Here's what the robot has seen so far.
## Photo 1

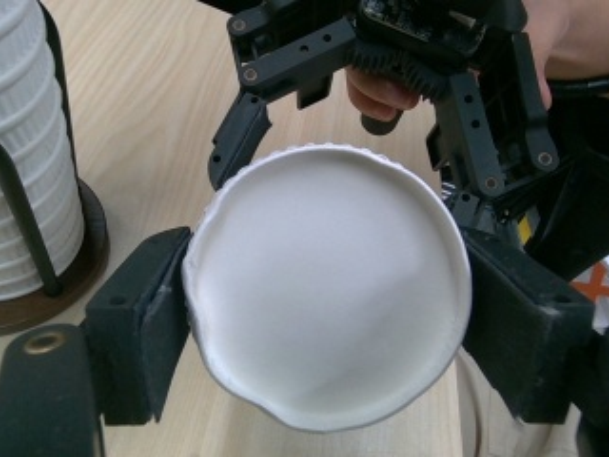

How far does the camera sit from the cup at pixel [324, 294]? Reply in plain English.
Close to 8.5 centimetres.
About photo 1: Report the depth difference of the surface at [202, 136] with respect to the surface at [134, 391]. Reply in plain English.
24.6 centimetres behind.
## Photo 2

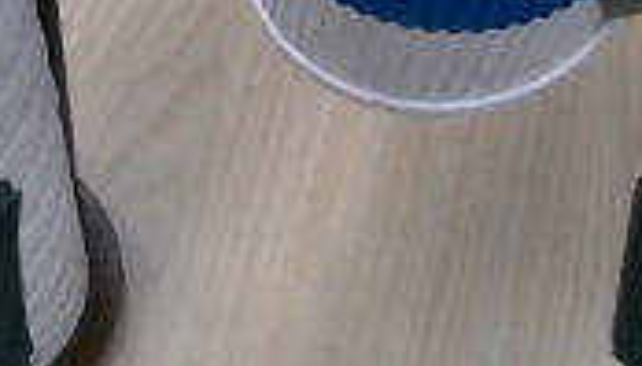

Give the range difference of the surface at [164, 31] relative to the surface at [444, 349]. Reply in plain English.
I'd say 4.7 centimetres.
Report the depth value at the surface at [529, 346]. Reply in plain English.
About 28.4 centimetres.
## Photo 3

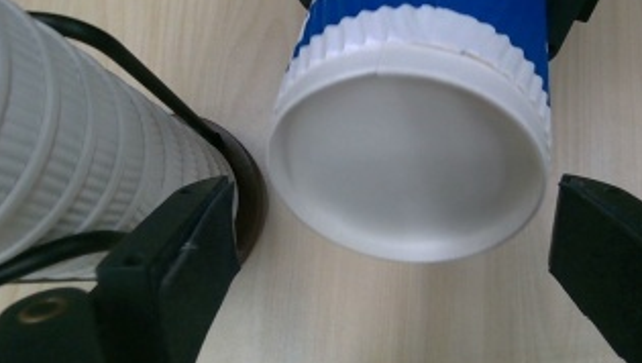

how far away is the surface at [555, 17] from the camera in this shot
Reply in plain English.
It's 12.3 centimetres away.
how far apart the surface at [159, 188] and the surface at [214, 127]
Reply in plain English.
Straight line: 9.4 centimetres.
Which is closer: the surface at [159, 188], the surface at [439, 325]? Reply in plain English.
I'd say the surface at [159, 188].
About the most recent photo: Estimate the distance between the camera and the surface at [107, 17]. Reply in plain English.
Its depth is about 30.1 centimetres.
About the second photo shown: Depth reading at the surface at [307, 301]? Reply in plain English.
27.5 centimetres from the camera.
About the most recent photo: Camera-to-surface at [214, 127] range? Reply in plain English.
Somewhere near 25.4 centimetres.
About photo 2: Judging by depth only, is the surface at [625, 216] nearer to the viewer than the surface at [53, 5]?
No.
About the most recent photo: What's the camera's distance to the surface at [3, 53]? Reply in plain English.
Somewhere near 10.1 centimetres.
